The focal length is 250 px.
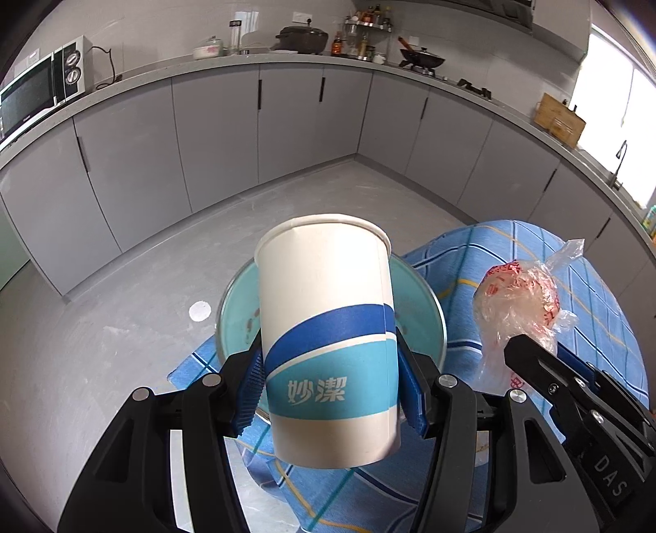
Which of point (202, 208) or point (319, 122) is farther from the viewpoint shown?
point (319, 122)

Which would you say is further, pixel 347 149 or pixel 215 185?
pixel 347 149

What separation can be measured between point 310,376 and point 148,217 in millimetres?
1140

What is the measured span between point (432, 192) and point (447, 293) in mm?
1429

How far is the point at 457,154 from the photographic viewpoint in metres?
1.22

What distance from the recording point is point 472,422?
5.4 cm

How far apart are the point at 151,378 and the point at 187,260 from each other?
53.2 centimetres

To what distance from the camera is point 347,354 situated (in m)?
0.07

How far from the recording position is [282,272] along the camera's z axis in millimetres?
85

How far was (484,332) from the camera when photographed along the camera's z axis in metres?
0.12

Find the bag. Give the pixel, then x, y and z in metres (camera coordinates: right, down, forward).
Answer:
(517,299), at (0.099, 0.016, 0.106)

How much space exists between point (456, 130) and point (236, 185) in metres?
1.24

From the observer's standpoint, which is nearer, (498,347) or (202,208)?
(498,347)

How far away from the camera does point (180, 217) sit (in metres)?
1.02

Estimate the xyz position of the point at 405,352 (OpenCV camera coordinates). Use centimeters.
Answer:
(2.9, 3.2, 9.0)

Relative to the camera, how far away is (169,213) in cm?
95.3

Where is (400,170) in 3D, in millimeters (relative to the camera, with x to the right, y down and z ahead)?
(486, -665, 1562)

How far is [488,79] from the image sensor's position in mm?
1135
